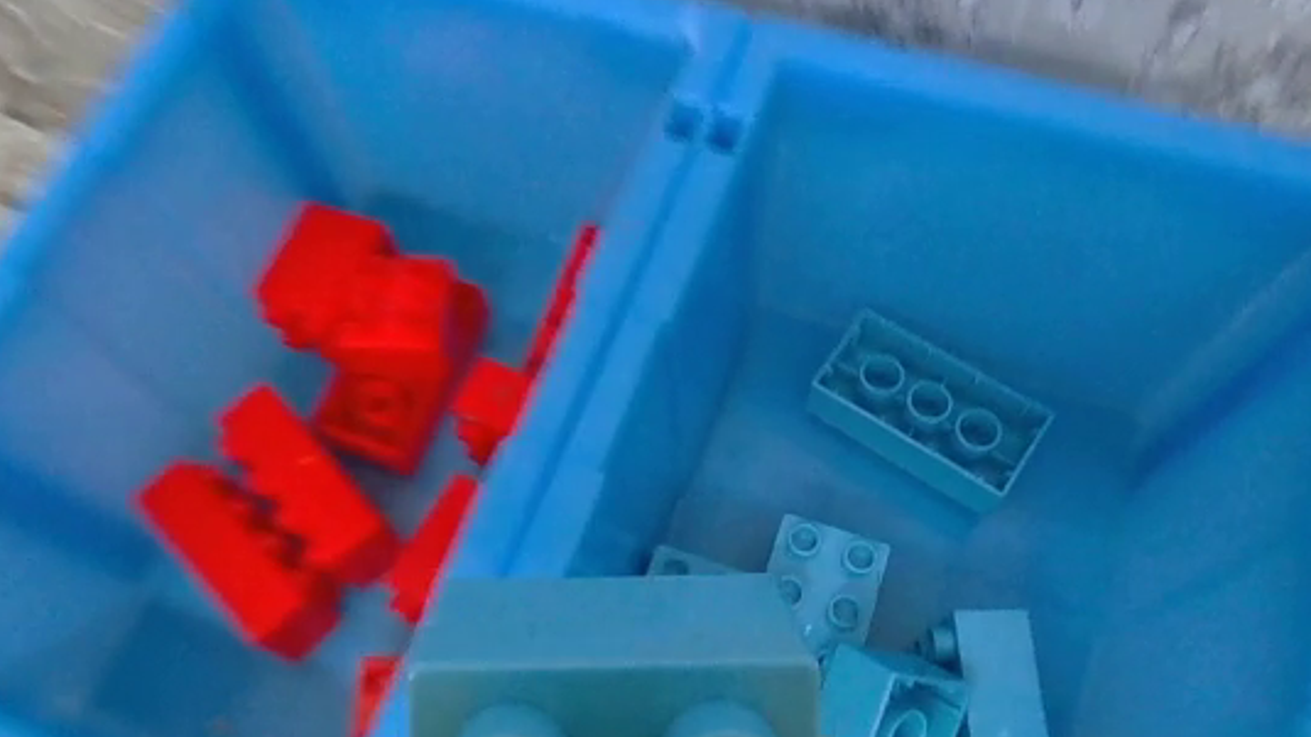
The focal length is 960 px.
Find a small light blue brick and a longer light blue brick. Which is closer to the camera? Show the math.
Small light blue brick: pixel (613, 730), depth ≈ 6.8 cm
Longer light blue brick: pixel (898, 392), depth ≈ 28.8 cm
Depths: 6.8 < 28.8
Answer: small light blue brick
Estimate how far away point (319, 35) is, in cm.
28.4
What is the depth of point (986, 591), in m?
0.28
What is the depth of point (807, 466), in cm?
30.3
